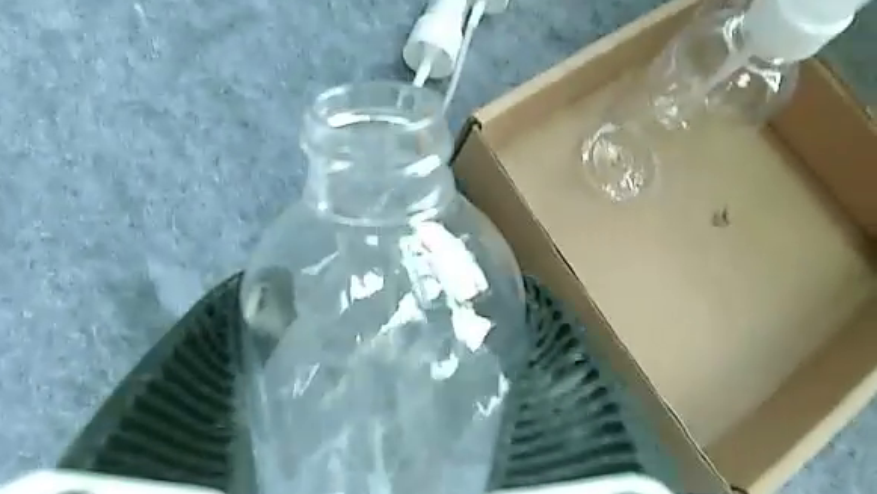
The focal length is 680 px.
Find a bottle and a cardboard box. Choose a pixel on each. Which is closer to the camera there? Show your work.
Bottle: pixel (728, 67), depth ≈ 21.7 cm
Cardboard box: pixel (723, 289), depth ≈ 28.2 cm
Compare the depths: 21.7 < 28.2
Closer: bottle
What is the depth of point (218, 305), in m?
0.109
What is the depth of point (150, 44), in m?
0.281
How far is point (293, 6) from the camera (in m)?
0.301
